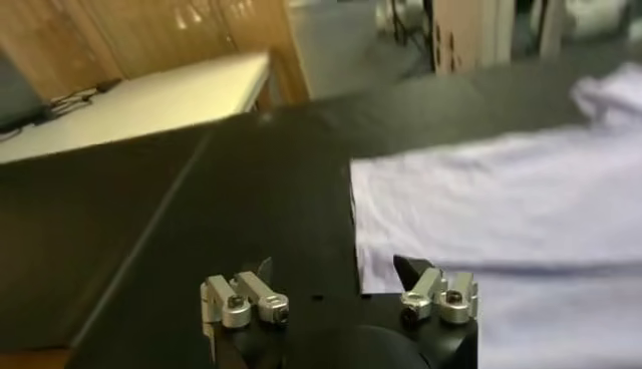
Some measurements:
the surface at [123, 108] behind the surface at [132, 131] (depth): 12 cm
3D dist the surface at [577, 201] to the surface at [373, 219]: 21 cm
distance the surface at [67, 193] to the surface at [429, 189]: 60 cm
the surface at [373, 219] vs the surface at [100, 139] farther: the surface at [100, 139]
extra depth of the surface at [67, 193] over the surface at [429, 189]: 17 cm
